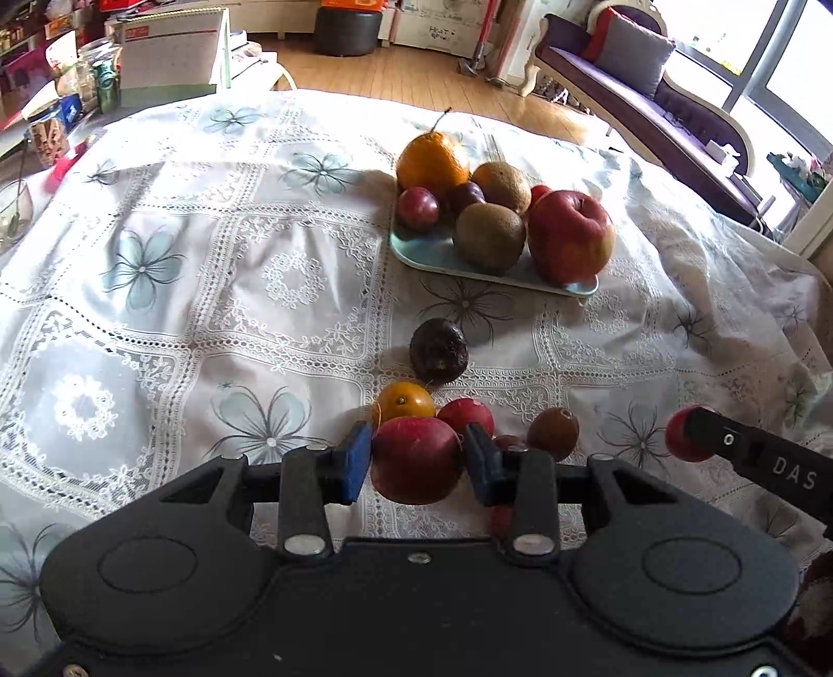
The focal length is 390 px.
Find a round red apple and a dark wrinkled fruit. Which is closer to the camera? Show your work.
Round red apple: at (417, 456), depth ≈ 12.7 cm
Dark wrinkled fruit: at (438, 341), depth ≈ 26.9 cm
Comparison: 12.7 < 26.9
Closer to the camera: round red apple
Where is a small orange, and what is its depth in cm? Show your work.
Pixel: (403, 398)
Endpoints: (373, 405), (430, 396)
Apparent size = √((430 − 373)² + (405 − 396)²) = 58 px
Physical size ≈ 3.5 cm
Distance = focal length × physical size / apparent size = 390 × 3.5 / 58 = 23.5 cm
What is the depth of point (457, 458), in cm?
13.3
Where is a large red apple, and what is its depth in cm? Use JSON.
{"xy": [571, 238], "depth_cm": 28.6}
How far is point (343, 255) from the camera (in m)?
0.301
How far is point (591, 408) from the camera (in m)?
0.280
